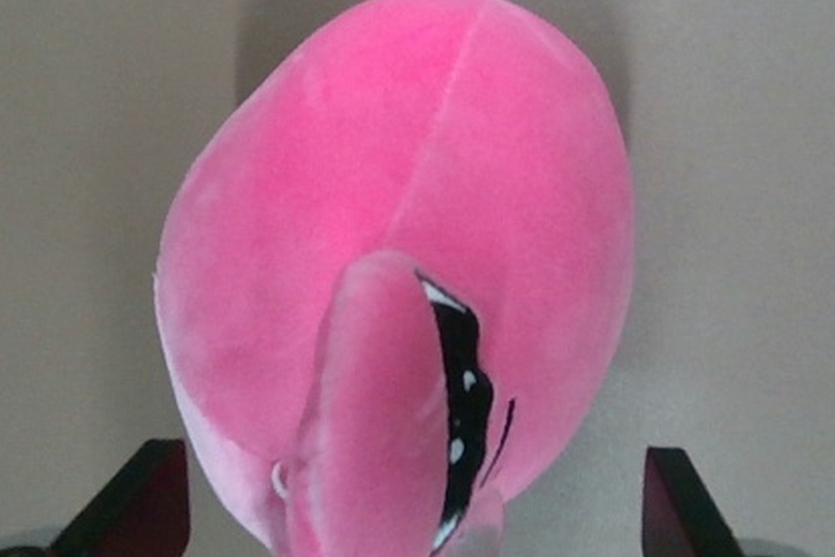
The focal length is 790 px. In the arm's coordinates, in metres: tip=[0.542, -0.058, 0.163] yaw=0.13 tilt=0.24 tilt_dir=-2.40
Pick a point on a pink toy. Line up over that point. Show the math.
Pink toy: at (398, 294)
Where the gripper would land: (416, 495)
Gap right in the image ≈ 0.004 m
Gap up in the image ≈ 0.052 m
Image right, in the arm's axes = (cos(yaw), sin(yaw)) = (cos(0.13), sin(0.13)) = (0.992, 0.130)
Image up, in the arm's axes = (-sin(yaw), cos(yaw)) = (-0.130, 0.992)
Move = gap right × image right + gap up × image up = 0.004 × (0.992, 0.130) + 0.052 × (-0.130, 0.992) = (-0.003, 0.052) m
New position = tip + move = (0.542, -0.058) + (-0.003, 0.052) = (0.539, -0.006) m
Length of the move = √((-0.003)² + 0.052²) = 0.052 m
Lined up before moving (within 0.02 m)? 0.052 ≥ 0.02, so no
